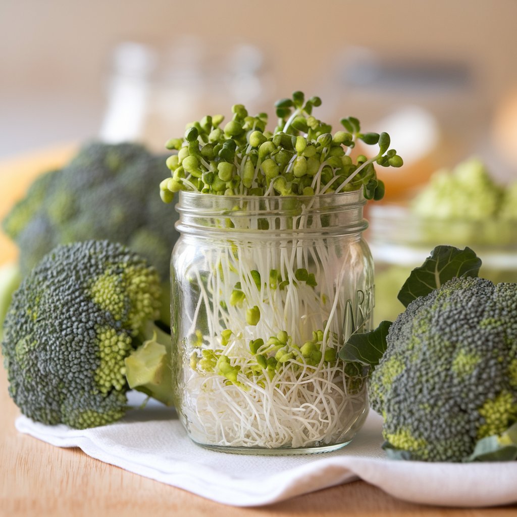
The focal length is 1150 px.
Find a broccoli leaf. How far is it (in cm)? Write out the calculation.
Position in the image: (438, 271)
Edge pixels: (397, 296), (474, 253)
Apparent size = √((474 - 397)² + (296 - 253)²) = 88 px
Physical size ≈ 3.7 cm
Distance = focal length · physical size / apparent size = 1150 · 3.7 / 88 = 48.4 cm
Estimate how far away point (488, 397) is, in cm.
42.9
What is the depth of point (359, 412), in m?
0.481
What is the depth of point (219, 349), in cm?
46.9
